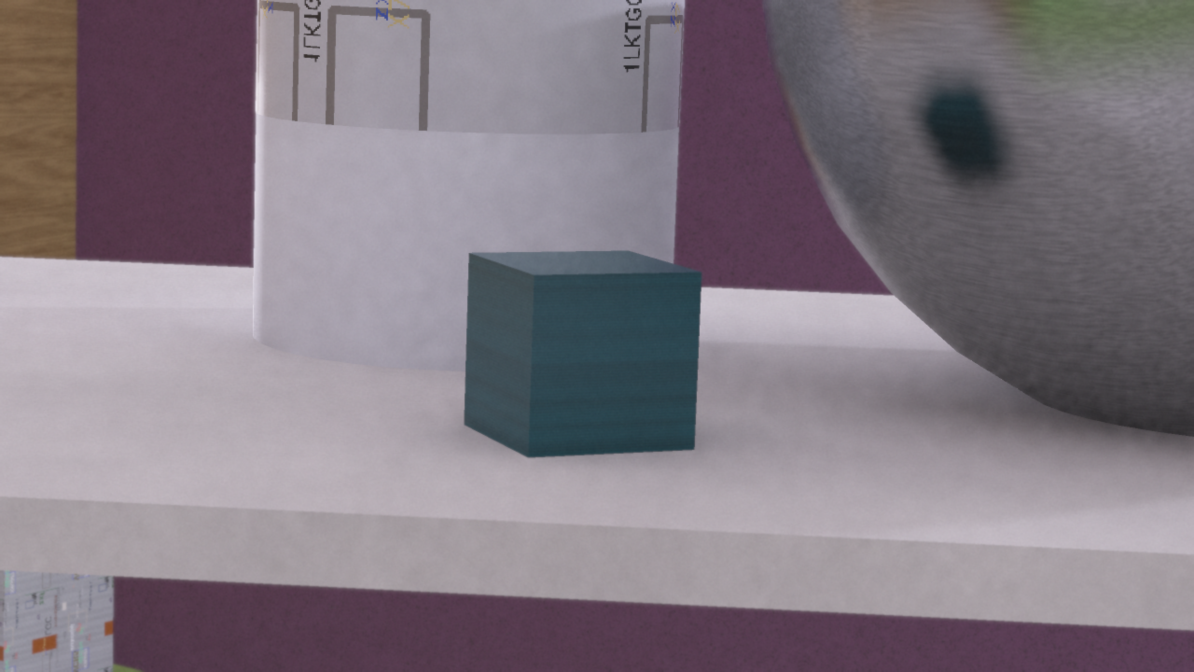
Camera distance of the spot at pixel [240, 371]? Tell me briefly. Approximately 425 millimeters.
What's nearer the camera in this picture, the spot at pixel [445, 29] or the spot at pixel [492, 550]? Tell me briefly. That's the spot at pixel [492, 550].
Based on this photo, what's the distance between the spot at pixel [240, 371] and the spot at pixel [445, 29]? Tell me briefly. Straight line: 66 millimeters.
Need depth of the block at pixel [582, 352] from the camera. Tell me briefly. Estimated at 361 millimeters.
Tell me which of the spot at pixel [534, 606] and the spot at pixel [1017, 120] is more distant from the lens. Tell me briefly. The spot at pixel [534, 606] is further.
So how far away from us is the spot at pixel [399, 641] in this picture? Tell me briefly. 4309 millimeters from the camera.
